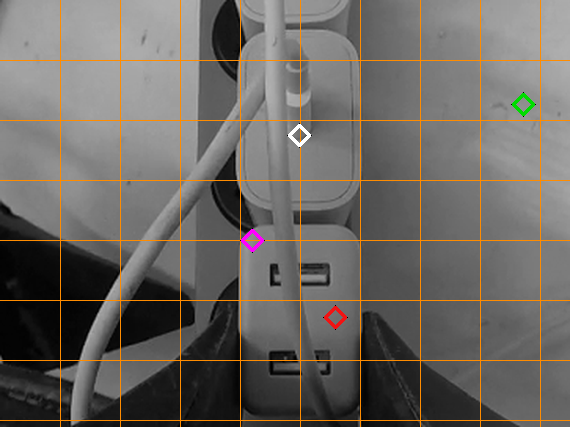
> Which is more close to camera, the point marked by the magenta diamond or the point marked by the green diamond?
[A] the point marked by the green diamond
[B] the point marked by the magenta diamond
[B] the point marked by the magenta diamond
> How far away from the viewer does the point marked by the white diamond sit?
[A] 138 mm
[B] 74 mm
[A] 138 mm
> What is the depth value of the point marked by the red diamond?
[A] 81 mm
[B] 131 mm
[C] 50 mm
[B] 131 mm
